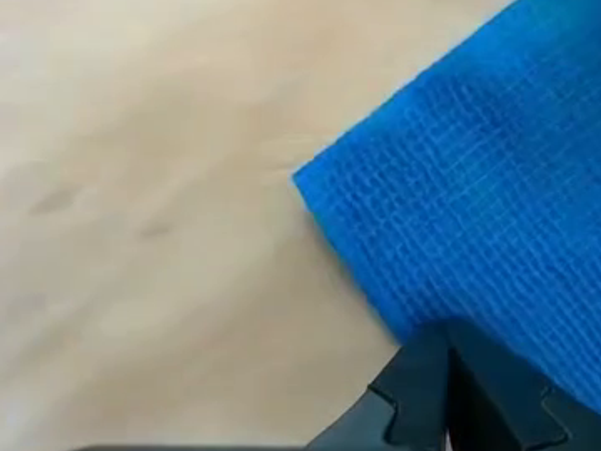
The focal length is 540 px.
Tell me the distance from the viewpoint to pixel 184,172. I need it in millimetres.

Roughly 107 mm.

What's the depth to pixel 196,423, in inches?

Depth: 4.3 in.

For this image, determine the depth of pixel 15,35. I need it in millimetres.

Estimated at 107 mm.

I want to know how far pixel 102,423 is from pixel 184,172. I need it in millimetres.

It's about 50 mm.

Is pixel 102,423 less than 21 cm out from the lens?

yes

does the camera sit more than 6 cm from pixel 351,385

yes

